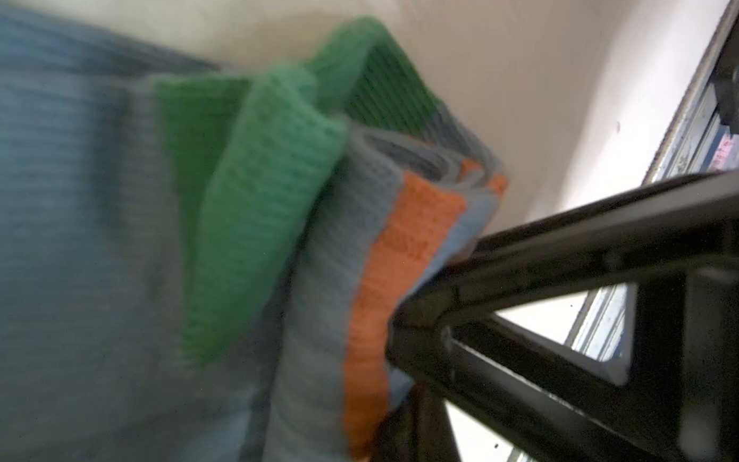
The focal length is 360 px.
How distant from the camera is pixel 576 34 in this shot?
11.0 centimetres

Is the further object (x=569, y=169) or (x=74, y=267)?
(x=569, y=169)

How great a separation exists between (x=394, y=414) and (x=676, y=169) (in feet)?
0.709

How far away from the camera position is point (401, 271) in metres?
0.072

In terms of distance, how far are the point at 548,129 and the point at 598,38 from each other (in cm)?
3.8

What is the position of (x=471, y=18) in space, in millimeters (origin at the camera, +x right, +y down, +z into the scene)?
(27, -53, 88)

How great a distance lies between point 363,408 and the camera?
8.1cm

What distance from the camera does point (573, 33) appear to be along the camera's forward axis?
4.29 inches

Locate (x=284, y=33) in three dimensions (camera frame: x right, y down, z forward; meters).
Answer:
(-0.016, -0.036, 0.069)

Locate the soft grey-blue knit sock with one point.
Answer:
(72, 245)

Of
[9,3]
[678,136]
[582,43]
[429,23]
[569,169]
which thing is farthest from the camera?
[678,136]

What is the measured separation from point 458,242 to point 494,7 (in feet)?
0.210

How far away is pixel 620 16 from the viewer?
11.9 cm

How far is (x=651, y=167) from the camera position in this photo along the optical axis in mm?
175

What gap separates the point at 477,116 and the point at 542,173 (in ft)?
0.137

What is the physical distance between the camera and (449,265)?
7.6cm

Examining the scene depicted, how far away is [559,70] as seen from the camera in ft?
0.366

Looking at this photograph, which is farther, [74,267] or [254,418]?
[254,418]
